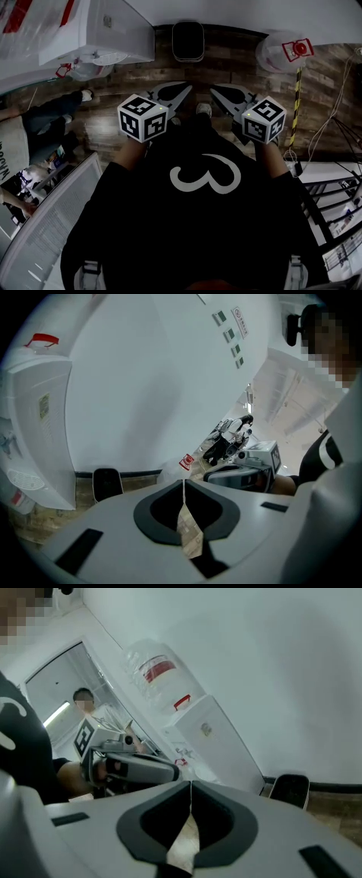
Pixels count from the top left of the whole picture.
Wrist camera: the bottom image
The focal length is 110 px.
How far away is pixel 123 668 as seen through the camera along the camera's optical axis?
1.958ft

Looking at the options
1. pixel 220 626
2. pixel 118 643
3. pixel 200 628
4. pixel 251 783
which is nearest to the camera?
pixel 220 626

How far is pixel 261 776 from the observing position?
75.3 centimetres

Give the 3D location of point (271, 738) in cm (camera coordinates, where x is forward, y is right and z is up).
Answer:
(49.5, 47.3, -3.3)

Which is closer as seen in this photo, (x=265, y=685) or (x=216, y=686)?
(x=265, y=685)

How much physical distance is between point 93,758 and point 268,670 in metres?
0.545

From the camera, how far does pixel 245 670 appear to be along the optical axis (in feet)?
1.258

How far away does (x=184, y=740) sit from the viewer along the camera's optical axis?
1.836 ft

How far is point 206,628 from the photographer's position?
0.362 meters

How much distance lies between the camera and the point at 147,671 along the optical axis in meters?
0.547

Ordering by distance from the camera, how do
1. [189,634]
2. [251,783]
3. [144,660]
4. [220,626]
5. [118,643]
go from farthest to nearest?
[118,643], [251,783], [144,660], [189,634], [220,626]

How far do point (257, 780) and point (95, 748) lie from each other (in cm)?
97.7

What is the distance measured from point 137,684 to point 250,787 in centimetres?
100.9

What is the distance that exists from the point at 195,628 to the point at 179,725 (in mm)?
452

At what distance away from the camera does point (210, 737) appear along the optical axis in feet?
1.937

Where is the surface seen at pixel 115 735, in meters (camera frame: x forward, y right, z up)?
(0.200, -0.121, -0.005)

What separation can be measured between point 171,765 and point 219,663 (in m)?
0.492

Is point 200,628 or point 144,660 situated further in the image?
point 144,660

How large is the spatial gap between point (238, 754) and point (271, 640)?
0.616 metres

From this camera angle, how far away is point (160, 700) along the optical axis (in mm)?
607

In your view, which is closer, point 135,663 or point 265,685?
point 265,685

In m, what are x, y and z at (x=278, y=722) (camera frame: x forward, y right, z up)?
(0.417, 0.440, 0.041)

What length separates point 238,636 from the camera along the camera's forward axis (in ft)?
0.995
